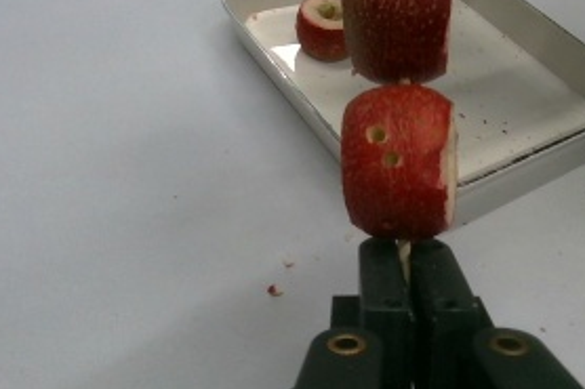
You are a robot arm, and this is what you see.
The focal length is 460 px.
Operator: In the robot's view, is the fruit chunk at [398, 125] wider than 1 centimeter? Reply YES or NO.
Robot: YES
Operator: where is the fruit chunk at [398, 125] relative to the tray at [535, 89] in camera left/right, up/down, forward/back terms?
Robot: Left by 8.0 centimeters, then down by 5.5 centimeters, then back by 14.0 centimeters
